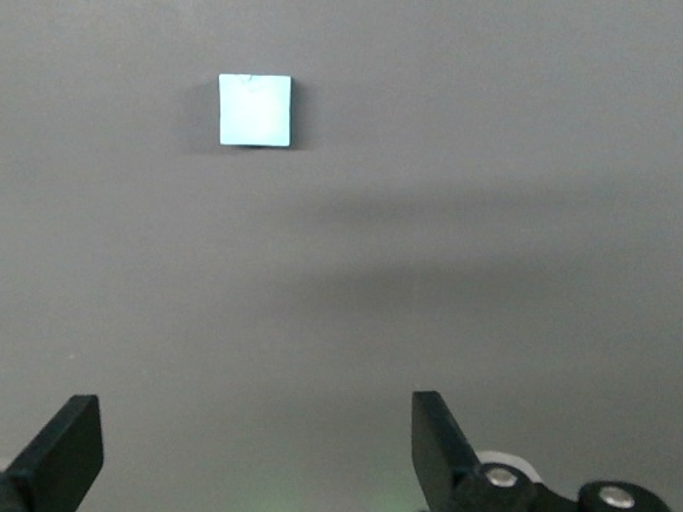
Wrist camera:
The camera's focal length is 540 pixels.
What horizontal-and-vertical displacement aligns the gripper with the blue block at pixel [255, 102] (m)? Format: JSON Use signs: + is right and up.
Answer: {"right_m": -0.022, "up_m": 0.143}
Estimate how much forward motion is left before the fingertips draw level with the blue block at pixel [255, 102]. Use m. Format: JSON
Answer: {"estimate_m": 0.316}
